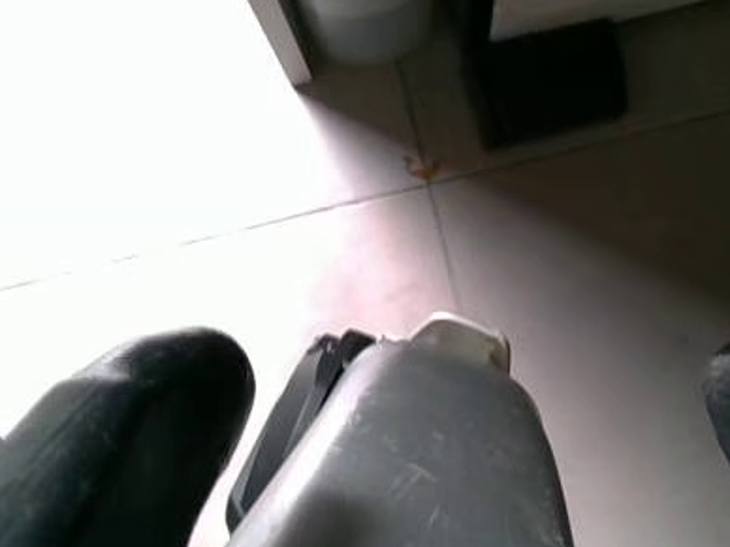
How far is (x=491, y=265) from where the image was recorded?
571 millimetres

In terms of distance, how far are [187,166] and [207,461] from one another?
0.537 meters

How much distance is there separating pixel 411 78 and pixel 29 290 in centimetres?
34.1

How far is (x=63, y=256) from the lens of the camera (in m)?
0.610

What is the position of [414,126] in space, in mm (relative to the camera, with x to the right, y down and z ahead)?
(39, -114, 591)

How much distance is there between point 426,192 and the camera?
58.3 centimetres

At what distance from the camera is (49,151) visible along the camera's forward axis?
625 millimetres

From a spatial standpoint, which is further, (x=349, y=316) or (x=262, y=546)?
(x=349, y=316)

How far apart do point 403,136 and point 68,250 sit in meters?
0.276

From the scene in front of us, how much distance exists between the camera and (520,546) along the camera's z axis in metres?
0.117

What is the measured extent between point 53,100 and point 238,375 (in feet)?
1.946

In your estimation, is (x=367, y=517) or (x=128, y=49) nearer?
(x=367, y=517)

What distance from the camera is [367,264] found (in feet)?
1.906

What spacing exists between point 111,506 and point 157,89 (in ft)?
1.956

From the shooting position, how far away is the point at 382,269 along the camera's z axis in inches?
22.80

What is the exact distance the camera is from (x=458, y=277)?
57.2 centimetres

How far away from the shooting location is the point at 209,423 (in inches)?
3.64

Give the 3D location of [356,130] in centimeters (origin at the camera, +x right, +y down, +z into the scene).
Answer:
(-0.6, -11.1, 59.6)

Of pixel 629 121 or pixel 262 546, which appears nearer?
pixel 262 546

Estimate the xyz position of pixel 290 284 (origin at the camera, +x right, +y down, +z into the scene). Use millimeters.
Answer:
(-56, 9, 585)

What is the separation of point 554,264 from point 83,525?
531 mm
